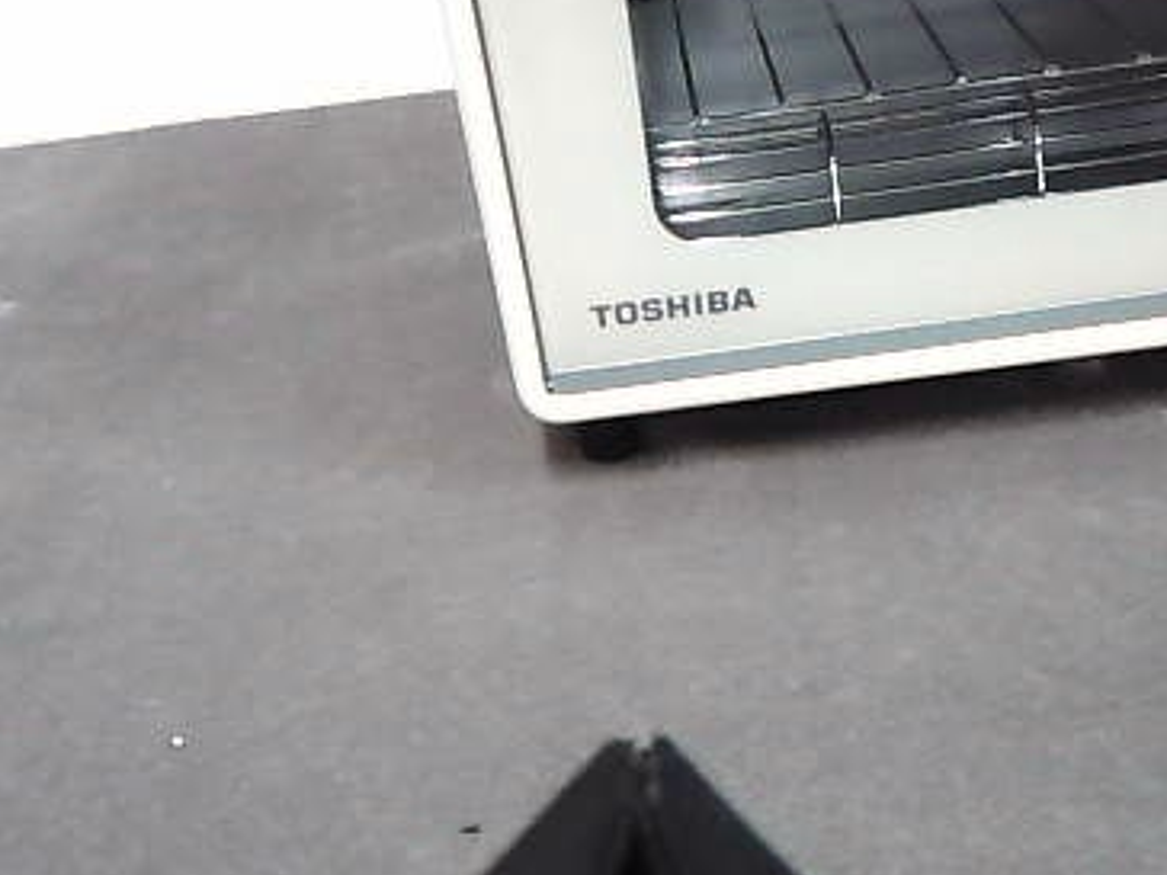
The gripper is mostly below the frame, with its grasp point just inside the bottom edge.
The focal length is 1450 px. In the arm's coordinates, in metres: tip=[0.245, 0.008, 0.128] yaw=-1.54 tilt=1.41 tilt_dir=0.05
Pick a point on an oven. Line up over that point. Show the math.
Oven: pixel (1030, 107)
Going straight down, the gripper lands: below the image
Offset right in the image ≈ 0.091 m
Offset up in the image ≈ 0.249 m
Image right, in the arm's axes = (cos(yaw), sin(yaw)) = (cos(-1.54), sin(-1.54)) = (0.031, -1.000)
Image up, in the arm's axes = (-sin(yaw), cos(yaw)) = (1.000, 0.031)
Move = offset right × image right + offset up × image up = 0.091 × (0.031, -1.000) + 0.249 × (1.000, 0.031) = (0.252, -0.083) m
Target = tip + move = (0.245, 0.008) + (0.252, -0.083) = (0.497, -0.075) m
Distance to move = √(0.252² + (-0.083)²) = 0.265 m
Already lined up (within 0.02 m)? 0.265 ≥ 0.02, so no
